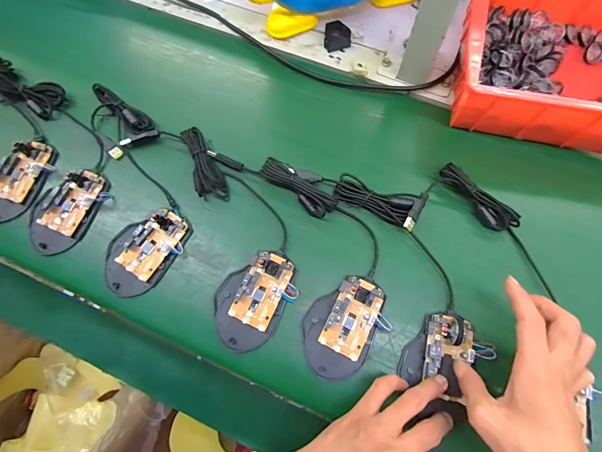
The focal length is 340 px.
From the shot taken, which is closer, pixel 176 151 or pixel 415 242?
pixel 415 242

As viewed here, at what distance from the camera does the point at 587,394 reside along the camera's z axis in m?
0.324

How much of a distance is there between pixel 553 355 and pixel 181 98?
0.513 m

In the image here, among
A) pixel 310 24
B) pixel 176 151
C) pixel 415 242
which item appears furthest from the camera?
pixel 310 24

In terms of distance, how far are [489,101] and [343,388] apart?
34.7 centimetres

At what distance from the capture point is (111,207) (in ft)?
1.370

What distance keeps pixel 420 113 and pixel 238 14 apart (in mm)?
307

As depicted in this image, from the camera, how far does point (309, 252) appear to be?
391 mm

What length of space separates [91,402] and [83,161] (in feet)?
2.015

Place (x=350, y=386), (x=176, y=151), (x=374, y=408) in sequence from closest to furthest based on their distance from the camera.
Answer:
(x=374, y=408) < (x=350, y=386) < (x=176, y=151)

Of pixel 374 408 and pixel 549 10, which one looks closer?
pixel 374 408

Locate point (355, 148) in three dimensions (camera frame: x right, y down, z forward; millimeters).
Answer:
(79, -111, 488)

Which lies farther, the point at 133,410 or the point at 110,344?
the point at 133,410

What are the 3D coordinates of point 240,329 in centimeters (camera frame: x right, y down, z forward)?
(-6.4, 10.9, 36.2)

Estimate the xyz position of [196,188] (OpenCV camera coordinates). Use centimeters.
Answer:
(-12.4, -4.4, 40.5)

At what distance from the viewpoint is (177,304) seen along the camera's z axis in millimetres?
377

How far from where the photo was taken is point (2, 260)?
16.28 inches

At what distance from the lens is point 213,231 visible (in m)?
0.405

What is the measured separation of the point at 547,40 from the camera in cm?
43.9

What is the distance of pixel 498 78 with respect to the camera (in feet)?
1.376

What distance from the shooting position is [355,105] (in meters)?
0.472

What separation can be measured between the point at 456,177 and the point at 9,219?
53.6 centimetres

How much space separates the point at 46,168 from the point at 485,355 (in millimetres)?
547
